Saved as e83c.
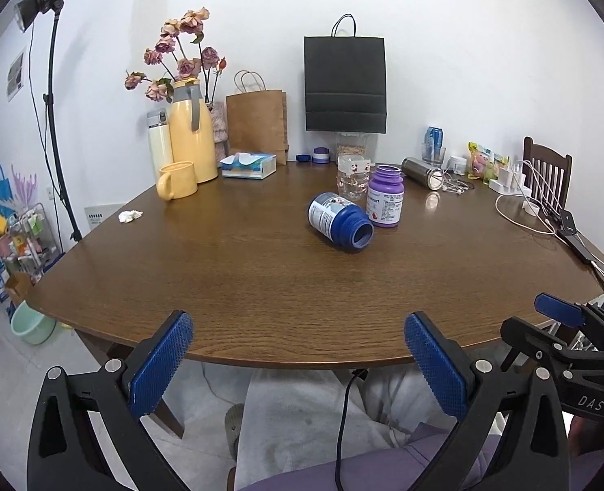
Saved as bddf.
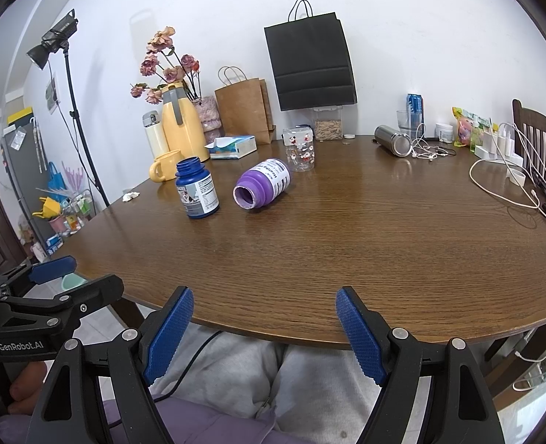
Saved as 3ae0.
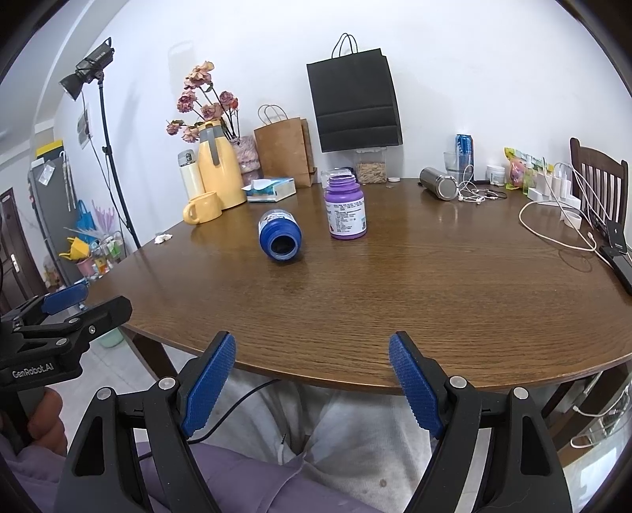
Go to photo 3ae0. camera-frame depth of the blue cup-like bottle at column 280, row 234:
33 centimeters
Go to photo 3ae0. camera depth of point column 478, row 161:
66 centimeters
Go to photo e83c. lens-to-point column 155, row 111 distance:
50 centimeters
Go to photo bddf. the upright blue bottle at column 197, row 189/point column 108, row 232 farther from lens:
point column 108, row 232
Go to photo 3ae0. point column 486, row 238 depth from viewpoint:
32 centimeters
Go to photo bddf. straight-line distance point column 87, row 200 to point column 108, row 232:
155 centimeters
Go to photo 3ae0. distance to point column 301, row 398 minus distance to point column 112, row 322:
20 centimeters
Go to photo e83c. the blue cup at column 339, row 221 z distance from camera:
33 centimeters
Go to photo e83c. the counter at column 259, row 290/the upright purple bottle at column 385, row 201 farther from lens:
the upright purple bottle
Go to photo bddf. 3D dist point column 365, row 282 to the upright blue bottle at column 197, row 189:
28 centimeters
